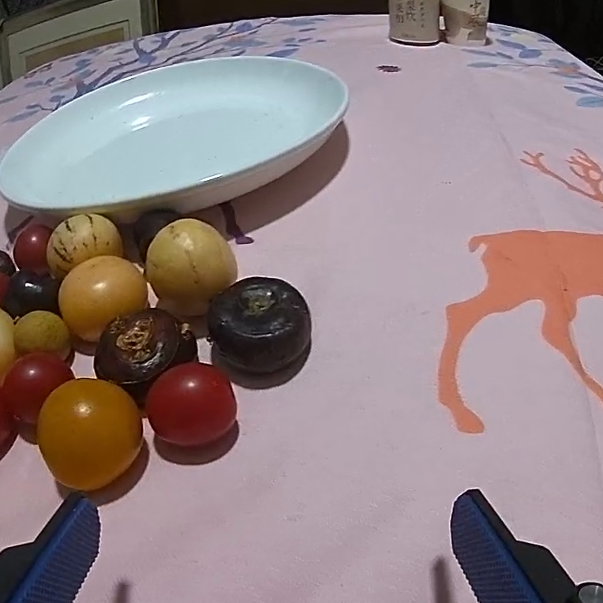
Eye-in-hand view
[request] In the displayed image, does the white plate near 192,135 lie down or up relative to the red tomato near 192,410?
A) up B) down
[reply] A
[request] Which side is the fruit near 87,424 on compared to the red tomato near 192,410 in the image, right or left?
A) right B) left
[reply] B
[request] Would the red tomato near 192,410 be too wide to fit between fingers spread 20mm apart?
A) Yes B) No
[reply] A
